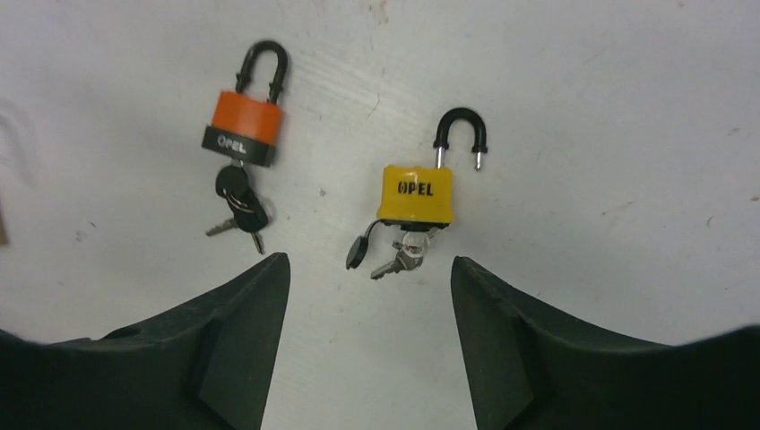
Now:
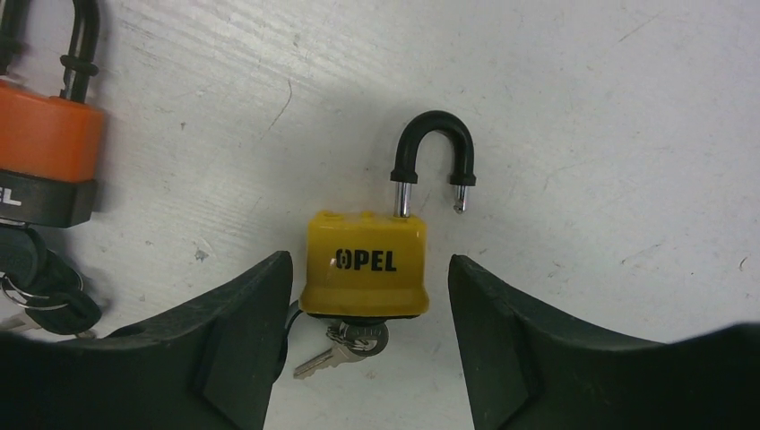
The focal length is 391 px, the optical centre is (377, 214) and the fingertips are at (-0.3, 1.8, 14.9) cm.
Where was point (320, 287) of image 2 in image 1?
[388, 203]
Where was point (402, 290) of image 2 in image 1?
[436, 207]
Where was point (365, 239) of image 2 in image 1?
[415, 176]
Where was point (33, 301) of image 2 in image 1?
[240, 207]
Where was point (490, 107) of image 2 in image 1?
[497, 106]
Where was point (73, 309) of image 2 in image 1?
[256, 216]
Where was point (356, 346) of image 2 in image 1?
[410, 254]
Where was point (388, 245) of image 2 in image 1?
[428, 180]
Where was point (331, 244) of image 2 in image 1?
[395, 178]
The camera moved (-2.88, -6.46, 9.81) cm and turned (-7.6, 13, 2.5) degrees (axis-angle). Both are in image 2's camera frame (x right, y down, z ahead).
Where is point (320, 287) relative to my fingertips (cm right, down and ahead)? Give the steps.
In image 1: (388, 203)
Lens distortion: small
With the camera's turn undone = (388, 203) rotated by (7.6, -13, -2.5) degrees = (296, 151)
Parallax in y = 151 - 287 = -136 px
Pixels from centre = 151 - 214 = -63 px
Depth = (focal length * move down - pixels from centre * move ahead) / parallax = (391 * (-6.46) - (-63) * 9.81) / (-136) = (-2525.86 - (-618.03)) / (-136) = -1907.83 / (-136) = 14.0 cm
Right of the camera = (x - centre x) * depth / focal length = (320 - 377) * 14.0 / 391 = -2.0 cm
Down from the camera = (y - centre y) * depth / focal length = (287 - 214) * 14.0 / 391 = 2.6 cm
From the fingertips = (right, down, depth) - fingertips = (-2.0, 2.6, 14.0) - (-0.3, 1.8, 14.9) = (-1.7, 0.8, -0.9) cm
Would the fingertips close on that exact spot? yes
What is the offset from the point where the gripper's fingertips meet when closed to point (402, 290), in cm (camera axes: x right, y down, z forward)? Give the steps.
In image 1: (436, 207)
Lens distortion: small
With the camera's turn undone = (436, 207) rotated by (7.6, -13, -2.5) degrees = (345, 154)
Parallax in y = 154 - 290 = -136 px
Pixels from centre = 154 - 214 = -60 px
Depth = (focal length * move down - pixels from centre * move ahead) / parallax = (391 * (-6.46) - (-60) * 9.81) / (-136) = (-2525.86 - (-588.6)) / (-136) = -1937.26 / (-136) = 14.2 cm
Right of the camera = (x - centre x) * depth / focal length = (402 - 377) * 14.2 / 391 = 0.9 cm
Down from the camera = (y - centre y) * depth / focal length = (290 - 214) * 14.2 / 391 = 2.8 cm
From the fingertips = (right, down, depth) - fingertips = (0.9, 2.8, 14.2) - (-0.3, 1.8, 14.9) = (1.2, 1.0, -0.7) cm
Would the fingertips close on that exact spot? yes
